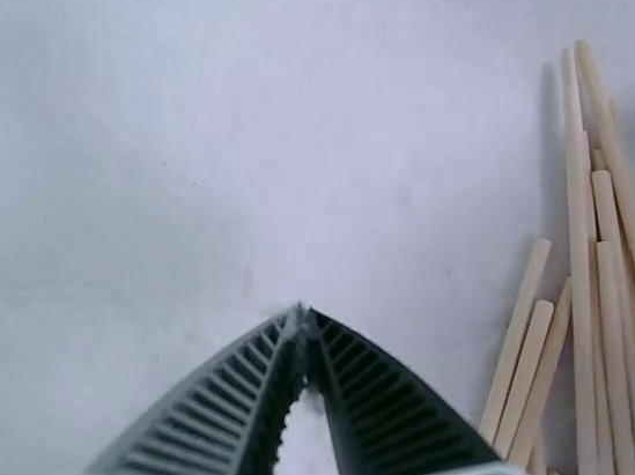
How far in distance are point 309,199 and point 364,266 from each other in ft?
0.100

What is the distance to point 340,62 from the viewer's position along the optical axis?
18.4cm

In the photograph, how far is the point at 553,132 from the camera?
0.578 feet

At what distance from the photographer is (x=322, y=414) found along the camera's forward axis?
178 mm

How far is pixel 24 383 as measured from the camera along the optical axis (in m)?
0.189

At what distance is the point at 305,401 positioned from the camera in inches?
7.06

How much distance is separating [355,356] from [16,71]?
170 millimetres

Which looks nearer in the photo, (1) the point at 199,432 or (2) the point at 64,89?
(1) the point at 199,432

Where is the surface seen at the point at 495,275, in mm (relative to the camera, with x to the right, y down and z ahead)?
(60, 13, 175)

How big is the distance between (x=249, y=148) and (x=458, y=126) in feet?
0.243

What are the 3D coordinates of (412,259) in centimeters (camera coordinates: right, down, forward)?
(3.3, 0.8, 17.8)

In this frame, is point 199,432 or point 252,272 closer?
point 199,432

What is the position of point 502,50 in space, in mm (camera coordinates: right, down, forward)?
(65, -65, 179)

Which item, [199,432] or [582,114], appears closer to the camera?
[199,432]

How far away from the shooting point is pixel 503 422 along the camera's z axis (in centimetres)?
16.6

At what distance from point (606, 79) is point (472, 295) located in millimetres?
88

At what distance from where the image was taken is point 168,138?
0.189 meters

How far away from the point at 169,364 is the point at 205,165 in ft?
0.231

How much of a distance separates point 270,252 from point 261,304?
0.018 metres

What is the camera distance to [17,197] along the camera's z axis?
0.194 meters

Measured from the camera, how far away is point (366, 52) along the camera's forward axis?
18.4cm
